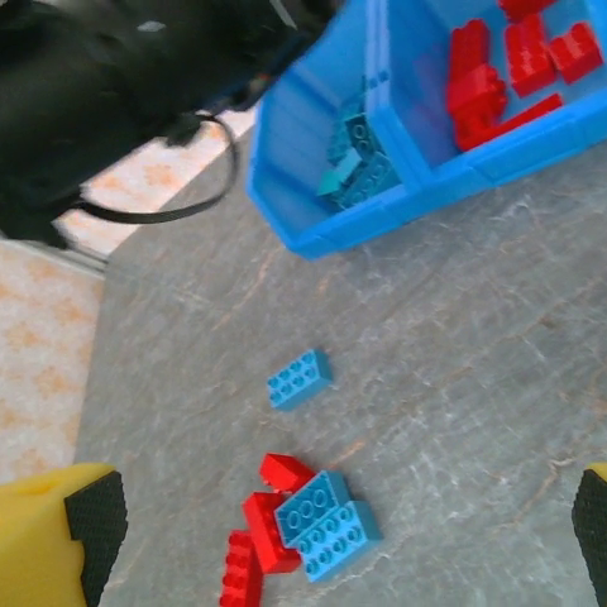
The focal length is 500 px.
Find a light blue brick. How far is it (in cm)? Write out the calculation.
Pixel: (325, 492)
Edges: (298, 492), (320, 519)
Apparent size = sqrt((320 - 298)**2 + (519 - 492)**2) = 35 px
Physical size ~ 2.8 cm
Distance from the camera = focal length * physical size / apparent size = 500 * 2.8 / 35 = 40.0 cm
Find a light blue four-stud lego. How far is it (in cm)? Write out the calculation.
Pixel: (306, 376)
Edges: (271, 400), (328, 362)
Apparent size = sqrt((328 - 271)**2 + (400 - 362)**2) = 69 px
Physical size ~ 6.6 cm
Distance from the camera = focal length * physical size / apparent size = 500 * 6.6 / 69 = 47.8 cm
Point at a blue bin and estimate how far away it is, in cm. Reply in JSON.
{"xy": [382, 43], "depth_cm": 38.1}
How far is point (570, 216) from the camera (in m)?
0.35
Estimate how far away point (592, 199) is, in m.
0.35
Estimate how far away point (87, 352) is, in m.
0.88
